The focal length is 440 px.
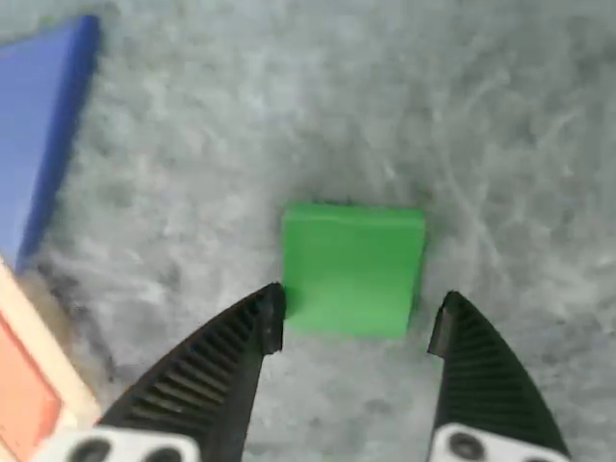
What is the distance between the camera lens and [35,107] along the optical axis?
97 millimetres

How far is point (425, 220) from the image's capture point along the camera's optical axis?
4.50 inches

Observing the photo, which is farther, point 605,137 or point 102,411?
point 102,411

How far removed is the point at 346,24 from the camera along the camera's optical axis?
9.7 centimetres

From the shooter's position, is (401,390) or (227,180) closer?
(227,180)

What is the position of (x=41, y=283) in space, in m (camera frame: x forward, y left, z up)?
(0.123, 0.073, -0.016)

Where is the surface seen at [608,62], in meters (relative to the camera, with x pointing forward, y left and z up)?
(0.098, -0.069, 0.037)

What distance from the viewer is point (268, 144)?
0.354ft

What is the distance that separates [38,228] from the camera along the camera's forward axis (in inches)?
4.44

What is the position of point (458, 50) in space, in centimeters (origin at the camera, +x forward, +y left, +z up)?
(9.8, -3.5, 3.9)

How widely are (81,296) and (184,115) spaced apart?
0.204 ft

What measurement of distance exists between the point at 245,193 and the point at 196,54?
0.114 feet

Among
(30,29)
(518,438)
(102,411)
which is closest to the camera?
(518,438)

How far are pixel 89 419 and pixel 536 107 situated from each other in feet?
0.490

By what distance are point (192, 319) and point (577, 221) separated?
10.7cm

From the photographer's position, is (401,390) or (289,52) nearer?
(289,52)

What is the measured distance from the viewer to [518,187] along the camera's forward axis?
109 millimetres

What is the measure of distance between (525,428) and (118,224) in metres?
0.104

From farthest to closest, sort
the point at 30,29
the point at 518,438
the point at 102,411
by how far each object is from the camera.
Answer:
1. the point at 102,411
2. the point at 30,29
3. the point at 518,438

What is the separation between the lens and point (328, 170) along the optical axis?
11.0cm

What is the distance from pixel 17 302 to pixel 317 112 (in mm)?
93

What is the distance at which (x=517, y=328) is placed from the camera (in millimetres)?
125

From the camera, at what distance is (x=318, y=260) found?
0.113 metres
